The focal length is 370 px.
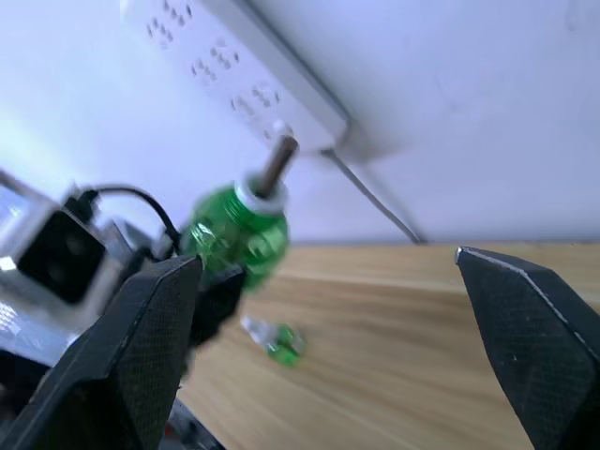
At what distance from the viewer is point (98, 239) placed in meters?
0.203

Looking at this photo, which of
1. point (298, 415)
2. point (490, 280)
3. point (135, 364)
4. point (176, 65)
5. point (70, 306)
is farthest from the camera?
point (298, 415)

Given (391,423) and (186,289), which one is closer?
(186,289)

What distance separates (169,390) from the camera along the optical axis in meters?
0.075

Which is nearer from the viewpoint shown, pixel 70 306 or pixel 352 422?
pixel 70 306

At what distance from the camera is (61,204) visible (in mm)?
191

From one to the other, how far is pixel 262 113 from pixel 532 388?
12.71 inches

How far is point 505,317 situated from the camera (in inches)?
3.15

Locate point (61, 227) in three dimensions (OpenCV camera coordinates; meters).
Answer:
(-0.121, 0.001, 0.183)

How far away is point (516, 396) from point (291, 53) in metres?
0.289

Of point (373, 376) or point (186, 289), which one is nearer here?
point (186, 289)

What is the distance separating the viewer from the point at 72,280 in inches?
7.20

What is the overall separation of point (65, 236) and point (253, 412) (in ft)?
1.282

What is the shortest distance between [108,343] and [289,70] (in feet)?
0.925

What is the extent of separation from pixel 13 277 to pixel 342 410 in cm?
33.9

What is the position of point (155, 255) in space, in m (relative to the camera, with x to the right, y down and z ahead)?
(-0.091, 0.019, 0.227)

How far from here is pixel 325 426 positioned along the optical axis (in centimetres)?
39.5

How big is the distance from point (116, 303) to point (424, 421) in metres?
0.332

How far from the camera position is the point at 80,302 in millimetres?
185

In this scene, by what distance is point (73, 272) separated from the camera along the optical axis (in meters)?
0.184

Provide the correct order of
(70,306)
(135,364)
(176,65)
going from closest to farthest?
(135,364) < (70,306) < (176,65)

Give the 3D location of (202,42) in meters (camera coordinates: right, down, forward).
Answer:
(-0.083, -0.153, 0.303)

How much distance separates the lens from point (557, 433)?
6.5 centimetres
